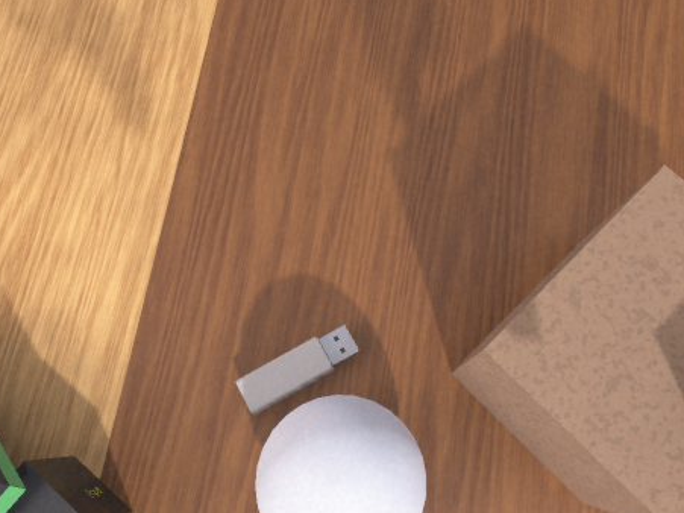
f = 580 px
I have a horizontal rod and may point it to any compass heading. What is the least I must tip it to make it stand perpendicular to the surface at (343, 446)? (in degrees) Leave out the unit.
66
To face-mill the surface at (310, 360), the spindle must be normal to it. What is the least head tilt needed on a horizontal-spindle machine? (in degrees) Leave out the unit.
90
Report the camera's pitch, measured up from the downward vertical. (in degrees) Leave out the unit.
17
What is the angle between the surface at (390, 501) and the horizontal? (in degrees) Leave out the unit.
36
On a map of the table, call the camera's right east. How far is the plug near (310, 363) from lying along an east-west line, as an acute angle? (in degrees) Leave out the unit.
29
